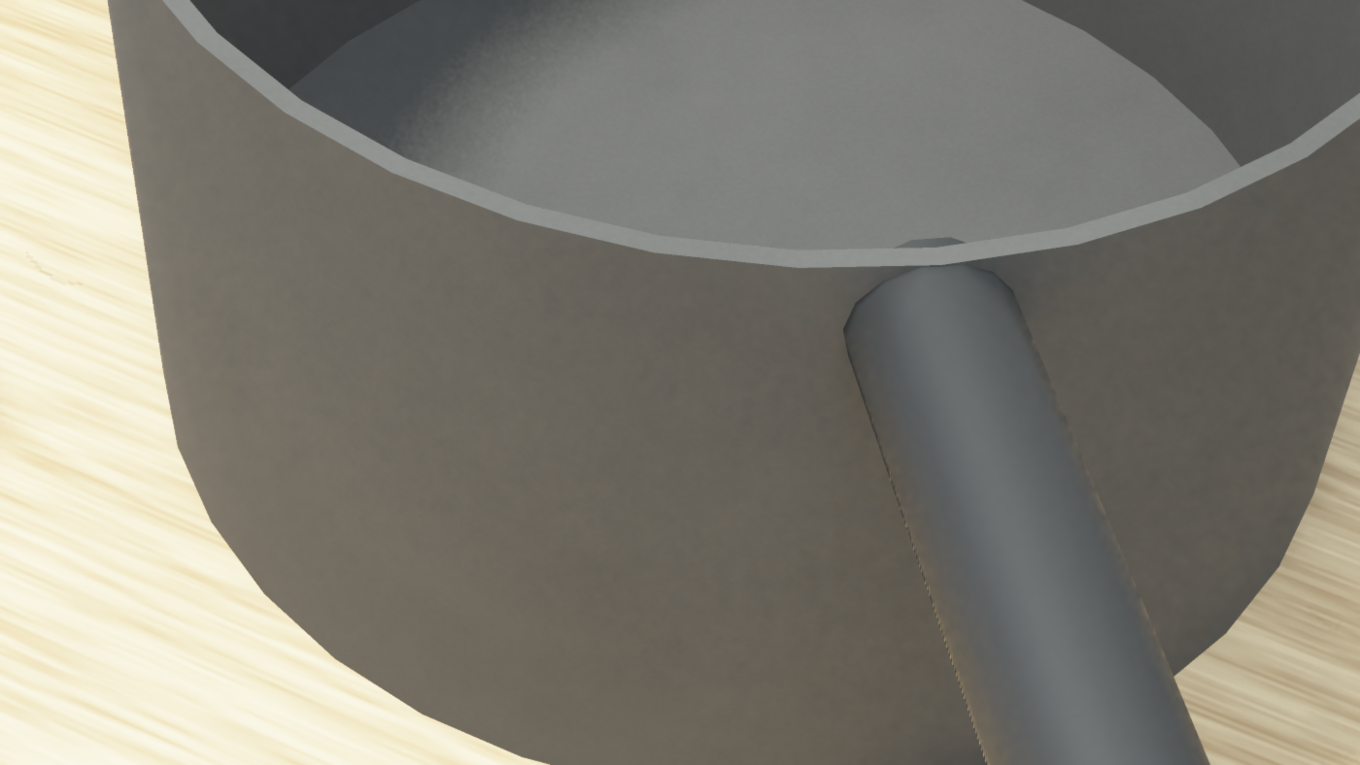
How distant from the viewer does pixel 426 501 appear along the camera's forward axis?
0.451 m

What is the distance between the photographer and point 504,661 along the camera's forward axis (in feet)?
1.545

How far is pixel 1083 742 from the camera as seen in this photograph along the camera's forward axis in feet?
1.092

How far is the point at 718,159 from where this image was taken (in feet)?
1.867

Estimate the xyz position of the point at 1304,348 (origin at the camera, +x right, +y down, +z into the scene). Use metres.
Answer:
(0.087, -0.005, 0.456)

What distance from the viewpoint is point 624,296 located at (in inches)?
15.94

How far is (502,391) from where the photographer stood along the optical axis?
426 millimetres

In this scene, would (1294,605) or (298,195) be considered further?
(1294,605)

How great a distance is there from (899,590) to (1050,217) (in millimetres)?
132

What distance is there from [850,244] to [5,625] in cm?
15.5

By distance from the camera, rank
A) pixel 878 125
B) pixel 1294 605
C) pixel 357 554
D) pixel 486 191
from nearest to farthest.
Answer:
pixel 486 191 < pixel 357 554 < pixel 1294 605 < pixel 878 125

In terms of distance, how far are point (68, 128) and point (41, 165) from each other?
0.010 meters

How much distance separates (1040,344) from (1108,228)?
19 mm

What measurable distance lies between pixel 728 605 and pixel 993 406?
0.083m

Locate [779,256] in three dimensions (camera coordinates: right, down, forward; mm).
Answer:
(12, -15, 398)

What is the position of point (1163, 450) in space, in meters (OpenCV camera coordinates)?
(0.066, 0.009, 0.446)

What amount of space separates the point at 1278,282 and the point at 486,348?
105 millimetres

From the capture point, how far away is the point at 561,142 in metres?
0.570

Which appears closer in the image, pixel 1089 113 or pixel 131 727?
pixel 131 727

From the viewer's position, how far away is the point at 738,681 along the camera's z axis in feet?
1.515

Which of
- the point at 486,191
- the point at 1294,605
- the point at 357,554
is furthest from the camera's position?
the point at 1294,605

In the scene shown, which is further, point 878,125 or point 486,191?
point 878,125

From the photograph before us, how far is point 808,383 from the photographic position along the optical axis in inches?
16.27
